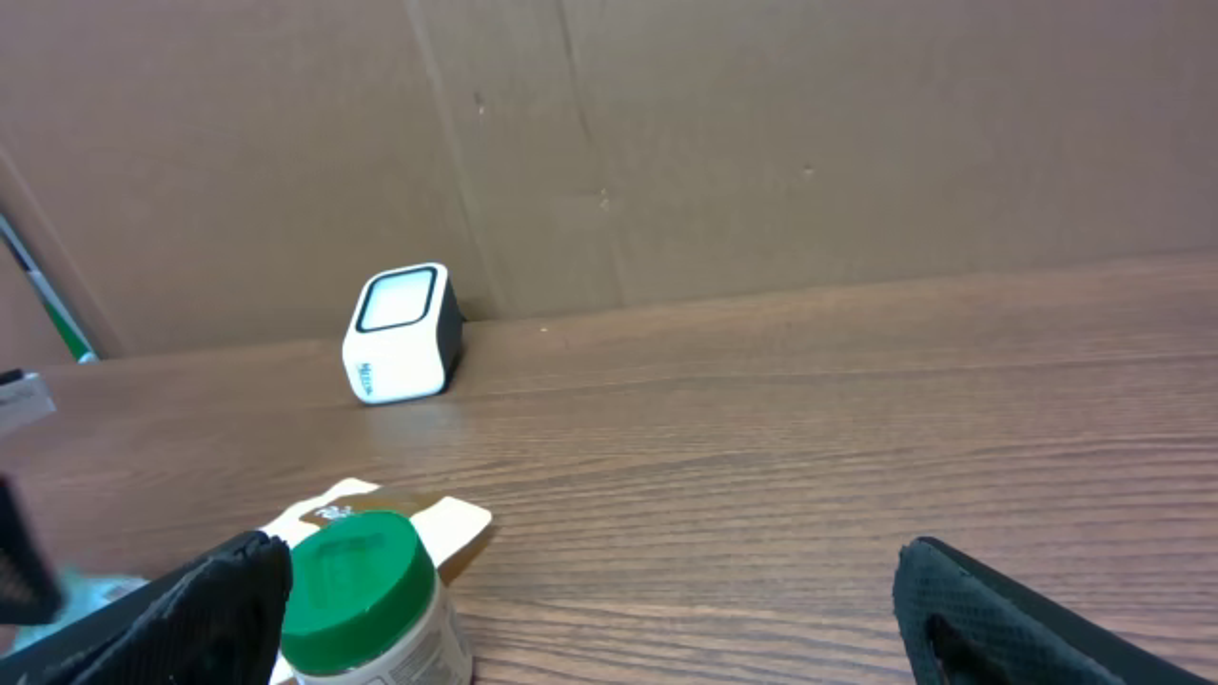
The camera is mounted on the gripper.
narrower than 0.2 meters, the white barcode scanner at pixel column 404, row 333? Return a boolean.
true
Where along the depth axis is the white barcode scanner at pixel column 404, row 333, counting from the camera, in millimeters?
It's roughly 551 millimeters from the lens.
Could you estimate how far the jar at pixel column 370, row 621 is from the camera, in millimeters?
234 millimeters from the camera.
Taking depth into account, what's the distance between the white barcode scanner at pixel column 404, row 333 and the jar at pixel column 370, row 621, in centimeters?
Straight line: 34.8 centimeters.
